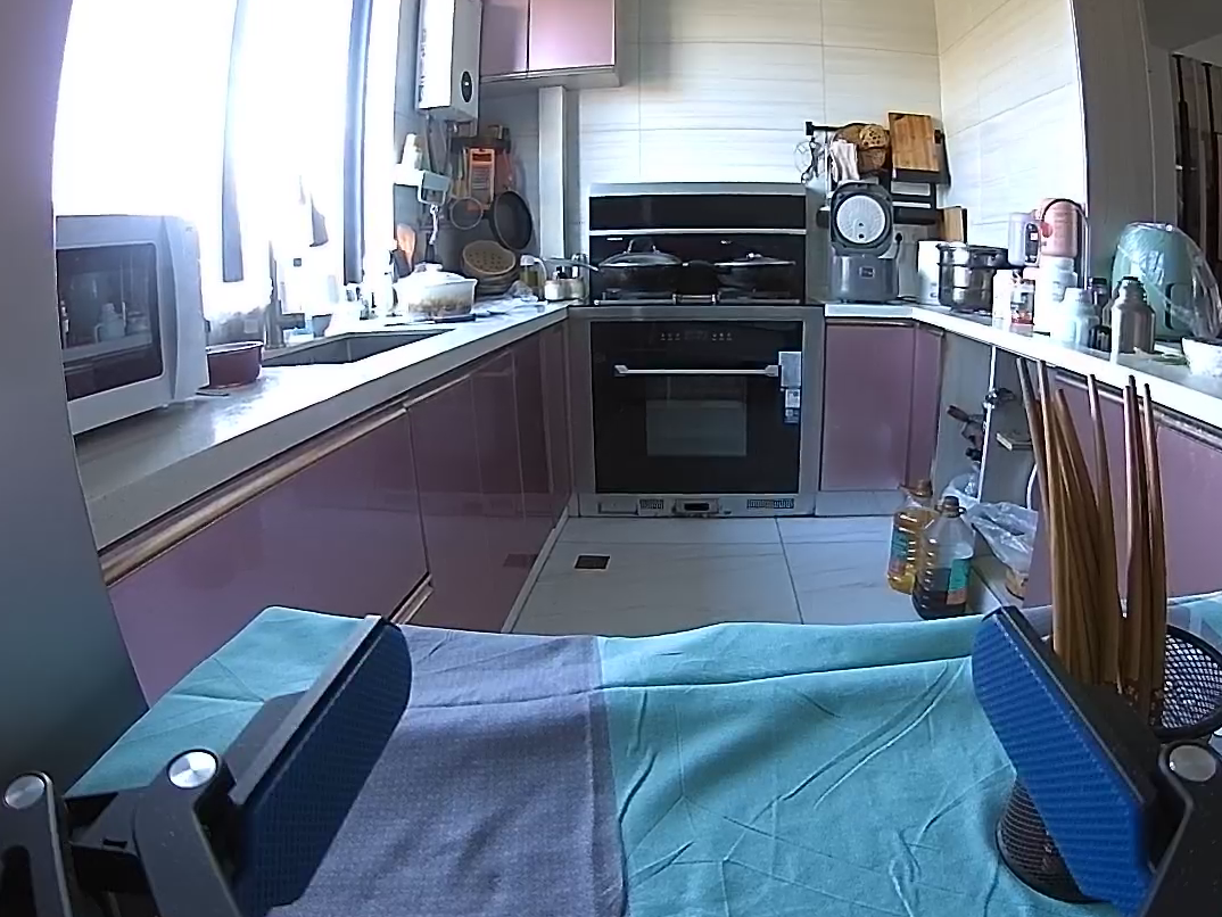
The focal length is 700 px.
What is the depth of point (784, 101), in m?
2.720
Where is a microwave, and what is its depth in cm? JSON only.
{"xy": [129, 272], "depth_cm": 61.5}
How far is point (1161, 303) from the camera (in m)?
1.450
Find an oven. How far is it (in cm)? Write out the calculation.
Position in the image: (704, 401)
Edge pixels: (586, 409), (819, 409)
Size in pixels = 819 - 586 = 233 px
Physical size: about 82.8 cm
Distance from the camera = focal length * physical size / size in pixels = 700 * 82.8 / 233 = 248.8 cm
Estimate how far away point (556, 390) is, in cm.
236.3
